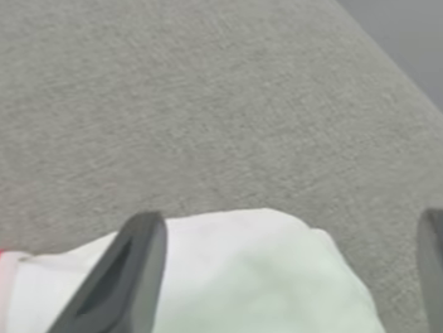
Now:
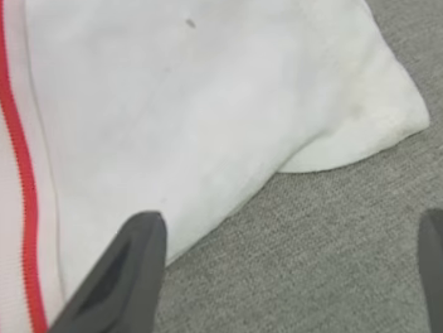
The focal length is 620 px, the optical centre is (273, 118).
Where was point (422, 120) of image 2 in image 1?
out of view
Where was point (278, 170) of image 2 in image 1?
out of view
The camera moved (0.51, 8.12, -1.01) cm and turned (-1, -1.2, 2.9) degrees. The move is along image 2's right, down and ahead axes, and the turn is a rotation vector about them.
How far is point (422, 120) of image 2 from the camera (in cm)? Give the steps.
Match in image 1: out of view, so can't triangulate
Depth ~ 18.1 cm
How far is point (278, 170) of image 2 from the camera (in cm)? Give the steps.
Match in image 1: out of view, so can't triangulate
Depth ~ 17.7 cm
